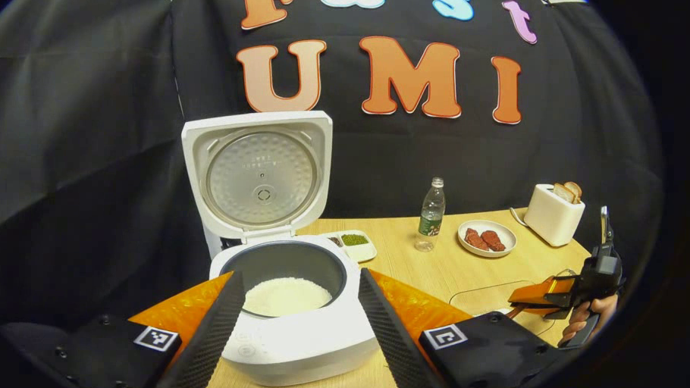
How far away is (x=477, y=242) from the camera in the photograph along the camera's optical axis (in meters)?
0.661

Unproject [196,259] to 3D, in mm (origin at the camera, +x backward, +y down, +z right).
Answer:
(-917, 358, -655)

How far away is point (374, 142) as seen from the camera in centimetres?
82.0

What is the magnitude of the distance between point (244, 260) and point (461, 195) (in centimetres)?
80.9

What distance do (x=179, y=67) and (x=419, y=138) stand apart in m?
0.991

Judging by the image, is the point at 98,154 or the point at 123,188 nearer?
the point at 98,154

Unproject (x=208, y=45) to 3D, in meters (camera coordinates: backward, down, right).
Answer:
(-0.666, -0.667, -0.507)

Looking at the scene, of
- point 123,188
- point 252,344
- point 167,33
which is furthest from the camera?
point 167,33

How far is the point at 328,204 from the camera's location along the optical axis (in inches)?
36.86

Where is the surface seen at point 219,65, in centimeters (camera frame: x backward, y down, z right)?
(-71.9, -56.7, -46.6)

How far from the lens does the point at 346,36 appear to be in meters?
0.659

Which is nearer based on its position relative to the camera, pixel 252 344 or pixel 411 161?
pixel 252 344

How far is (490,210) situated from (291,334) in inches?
36.82

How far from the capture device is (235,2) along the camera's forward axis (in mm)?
578

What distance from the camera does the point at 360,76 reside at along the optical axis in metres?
0.722

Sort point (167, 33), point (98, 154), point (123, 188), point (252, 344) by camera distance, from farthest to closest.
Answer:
point (167, 33) > point (123, 188) > point (98, 154) > point (252, 344)

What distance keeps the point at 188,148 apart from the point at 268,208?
19.7 cm

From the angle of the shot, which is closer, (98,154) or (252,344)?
(252,344)

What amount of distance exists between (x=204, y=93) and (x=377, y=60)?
673mm

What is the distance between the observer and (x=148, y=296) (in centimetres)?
56.2

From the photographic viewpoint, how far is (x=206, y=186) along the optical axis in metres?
0.354

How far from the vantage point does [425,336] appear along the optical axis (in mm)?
73

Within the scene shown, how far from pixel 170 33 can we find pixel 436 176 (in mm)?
1266
